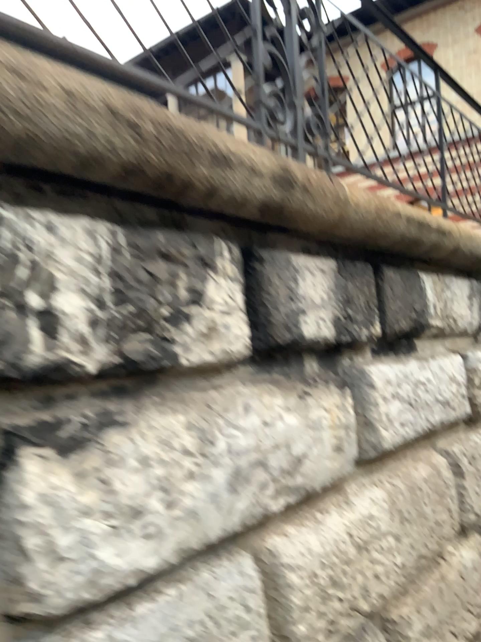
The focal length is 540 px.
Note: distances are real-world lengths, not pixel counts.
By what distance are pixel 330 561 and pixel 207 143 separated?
1.23 meters

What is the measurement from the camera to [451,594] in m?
2.30

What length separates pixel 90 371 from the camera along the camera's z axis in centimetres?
112

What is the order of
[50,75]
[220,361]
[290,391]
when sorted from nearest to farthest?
[50,75] → [220,361] → [290,391]

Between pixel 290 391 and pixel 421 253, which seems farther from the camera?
pixel 421 253

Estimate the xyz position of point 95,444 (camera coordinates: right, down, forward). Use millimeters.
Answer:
(-293, 263, 1092)

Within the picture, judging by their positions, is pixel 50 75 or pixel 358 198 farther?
pixel 358 198

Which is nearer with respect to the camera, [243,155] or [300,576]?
[243,155]

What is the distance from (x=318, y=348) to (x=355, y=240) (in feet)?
1.64

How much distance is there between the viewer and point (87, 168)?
3.54 ft

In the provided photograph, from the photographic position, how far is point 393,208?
2.07m

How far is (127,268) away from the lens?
119 centimetres

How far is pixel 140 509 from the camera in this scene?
113cm

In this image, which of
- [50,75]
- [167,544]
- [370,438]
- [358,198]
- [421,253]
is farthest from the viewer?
[421,253]

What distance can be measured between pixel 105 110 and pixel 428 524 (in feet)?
6.64

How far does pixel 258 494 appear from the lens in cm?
147

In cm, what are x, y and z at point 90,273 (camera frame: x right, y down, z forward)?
(-31, -8, 112)

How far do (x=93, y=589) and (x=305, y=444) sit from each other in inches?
31.9

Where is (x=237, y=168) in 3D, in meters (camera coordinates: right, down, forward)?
(0.00, -0.37, 1.36)

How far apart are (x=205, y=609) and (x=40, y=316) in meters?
0.74

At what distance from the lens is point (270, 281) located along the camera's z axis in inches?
64.0

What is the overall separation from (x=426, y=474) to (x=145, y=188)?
1733mm

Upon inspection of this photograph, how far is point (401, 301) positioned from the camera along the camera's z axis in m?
2.37
